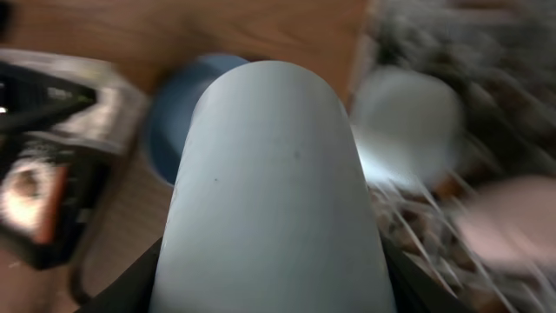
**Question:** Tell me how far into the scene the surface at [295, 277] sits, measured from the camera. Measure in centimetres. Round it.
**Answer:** 6 centimetres

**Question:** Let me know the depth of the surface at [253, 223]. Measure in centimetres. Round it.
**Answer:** 7 centimetres

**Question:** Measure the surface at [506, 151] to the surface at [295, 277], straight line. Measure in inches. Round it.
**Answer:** 13 inches

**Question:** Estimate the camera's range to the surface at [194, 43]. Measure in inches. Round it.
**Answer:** 20 inches

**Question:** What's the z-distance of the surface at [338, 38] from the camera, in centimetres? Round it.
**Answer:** 42 centimetres

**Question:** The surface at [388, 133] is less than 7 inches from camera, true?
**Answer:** no

